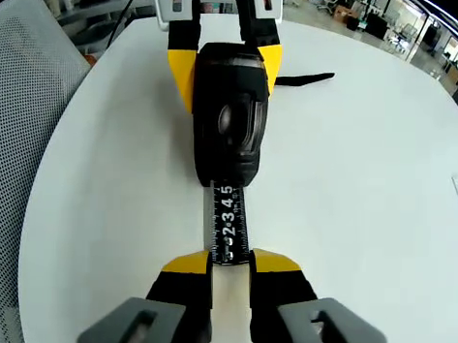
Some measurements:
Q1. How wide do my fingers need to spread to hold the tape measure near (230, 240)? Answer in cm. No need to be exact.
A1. 2

